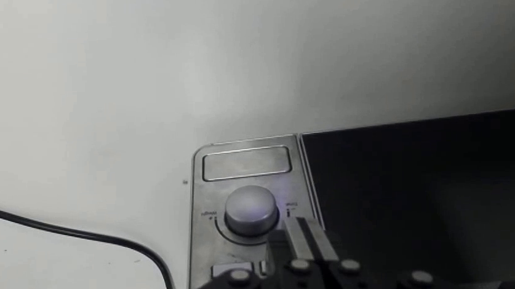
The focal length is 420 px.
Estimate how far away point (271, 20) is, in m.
0.26
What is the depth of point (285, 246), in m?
0.14
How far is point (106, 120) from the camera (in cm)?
30.9
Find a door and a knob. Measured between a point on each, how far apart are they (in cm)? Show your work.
Door: at (445, 201), depth: about 24.6 cm
Knob: at (251, 209), depth: about 24.5 cm
Offset in the image plane: about 11.3 cm
Depth offset = 24.6 - 24.5 = 0.1 cm
Total distance = sqrt(offset in the image plane^2 + depth offset^2) = sqrt(11.3^2 + 0.1^2) = 11.3 cm
